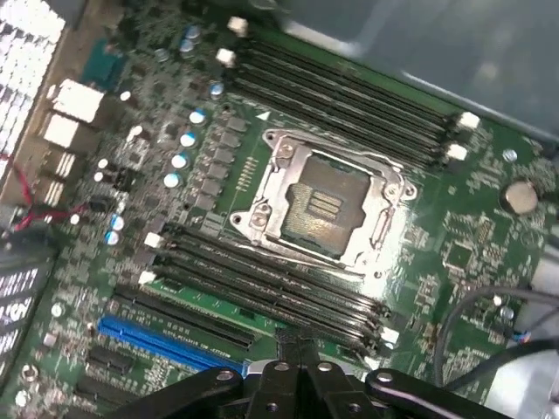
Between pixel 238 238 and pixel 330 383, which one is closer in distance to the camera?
pixel 330 383

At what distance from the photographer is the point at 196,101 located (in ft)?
0.710

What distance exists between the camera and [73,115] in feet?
0.606

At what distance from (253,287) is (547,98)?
0.644 ft

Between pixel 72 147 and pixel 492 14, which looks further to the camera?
pixel 72 147

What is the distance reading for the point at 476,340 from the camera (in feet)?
0.717

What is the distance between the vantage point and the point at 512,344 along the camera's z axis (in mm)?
217

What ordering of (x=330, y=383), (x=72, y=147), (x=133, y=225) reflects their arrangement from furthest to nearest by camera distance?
1. (x=133, y=225)
2. (x=72, y=147)
3. (x=330, y=383)

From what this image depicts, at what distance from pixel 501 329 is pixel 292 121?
188 millimetres

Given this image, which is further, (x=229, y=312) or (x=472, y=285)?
(x=472, y=285)

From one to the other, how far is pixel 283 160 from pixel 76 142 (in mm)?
119

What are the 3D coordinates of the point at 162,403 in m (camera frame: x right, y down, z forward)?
(-0.029, 0.047, 0.084)

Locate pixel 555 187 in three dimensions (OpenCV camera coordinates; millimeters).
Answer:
(181, -17, 222)

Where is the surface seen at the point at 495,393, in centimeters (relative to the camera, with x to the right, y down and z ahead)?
(14.2, 11.8, 22.3)

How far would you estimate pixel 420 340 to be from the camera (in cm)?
21.9

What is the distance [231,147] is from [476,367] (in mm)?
196

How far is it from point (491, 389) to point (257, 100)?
0.241 metres

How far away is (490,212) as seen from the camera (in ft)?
0.724

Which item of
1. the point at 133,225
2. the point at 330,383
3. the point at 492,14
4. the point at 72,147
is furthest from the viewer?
the point at 133,225

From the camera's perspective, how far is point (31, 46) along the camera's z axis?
16.4 cm

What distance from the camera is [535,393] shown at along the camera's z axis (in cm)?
22.2

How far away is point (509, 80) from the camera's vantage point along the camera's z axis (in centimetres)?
18.1

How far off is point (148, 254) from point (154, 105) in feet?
0.308
